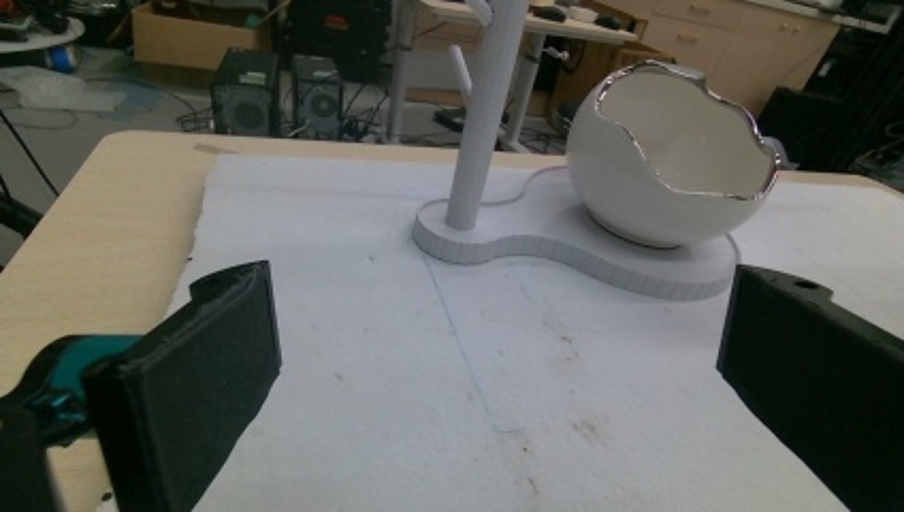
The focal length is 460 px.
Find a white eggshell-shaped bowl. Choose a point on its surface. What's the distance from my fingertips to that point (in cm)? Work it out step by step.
Where the fingertips would meet: at (491, 286), depth ~ 11.4 cm
White eggshell-shaped bowl: at (672, 163), depth ~ 37.0 cm
Ahead = object depth - fingertip depth = 37.0 - 11.4 = 25.6 cm
Right of the fingertips ~ 16.7 cm
Down from the fingertips ~ -8.2 cm
Total distance = sqrt(ahead**2 + right**2 + down**2) = sqrt(25.6**2 + 16.7**2 + (-8.2)**2) = 31.6 cm
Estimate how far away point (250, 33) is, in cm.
203.0
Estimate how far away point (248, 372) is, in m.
0.07
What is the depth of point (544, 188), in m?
0.37
